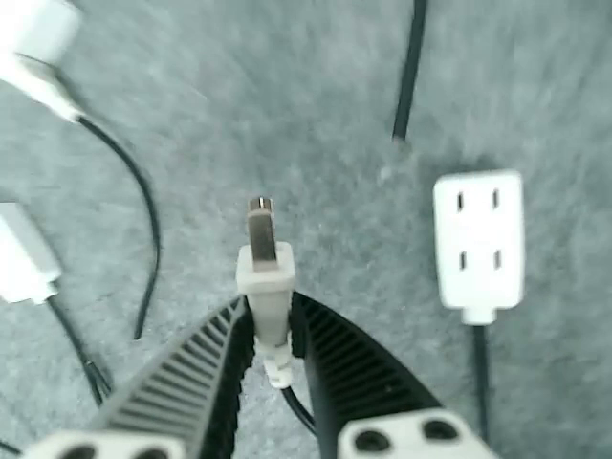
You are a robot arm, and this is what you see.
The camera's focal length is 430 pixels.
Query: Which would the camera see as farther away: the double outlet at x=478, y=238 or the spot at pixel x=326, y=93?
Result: spot at pixel x=326, y=93
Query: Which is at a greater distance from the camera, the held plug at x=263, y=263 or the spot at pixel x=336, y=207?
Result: spot at pixel x=336, y=207
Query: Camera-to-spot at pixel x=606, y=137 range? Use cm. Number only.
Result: 16.2
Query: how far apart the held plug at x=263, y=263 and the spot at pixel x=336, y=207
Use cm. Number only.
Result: 8.4
